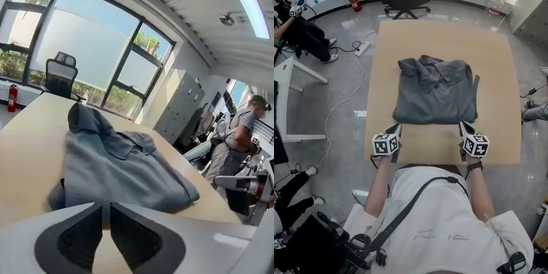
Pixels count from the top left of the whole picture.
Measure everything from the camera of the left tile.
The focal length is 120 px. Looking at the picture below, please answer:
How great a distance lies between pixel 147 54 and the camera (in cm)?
229.4

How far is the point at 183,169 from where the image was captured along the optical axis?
2.060 ft

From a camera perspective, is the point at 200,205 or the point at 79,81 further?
the point at 79,81

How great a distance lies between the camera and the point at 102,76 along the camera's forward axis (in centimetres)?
218.2

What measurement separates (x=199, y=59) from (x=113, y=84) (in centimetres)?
218.4

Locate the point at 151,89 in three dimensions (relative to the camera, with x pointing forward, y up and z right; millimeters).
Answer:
(2709, 1091, 368)

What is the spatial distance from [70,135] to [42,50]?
2.40 meters

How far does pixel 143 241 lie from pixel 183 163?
0.72 metres

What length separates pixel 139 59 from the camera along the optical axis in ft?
7.58

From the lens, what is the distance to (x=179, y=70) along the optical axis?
2.18 m

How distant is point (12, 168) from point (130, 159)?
28.9 cm

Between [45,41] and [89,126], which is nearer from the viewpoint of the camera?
[89,126]

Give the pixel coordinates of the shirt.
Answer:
[109,167]

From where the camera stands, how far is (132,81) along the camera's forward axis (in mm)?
2493

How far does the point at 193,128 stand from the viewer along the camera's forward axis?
3.19 metres

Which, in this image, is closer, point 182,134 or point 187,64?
point 187,64

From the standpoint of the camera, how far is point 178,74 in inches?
85.67

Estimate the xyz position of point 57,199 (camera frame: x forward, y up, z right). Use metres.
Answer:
(0.136, -0.098, -0.116)
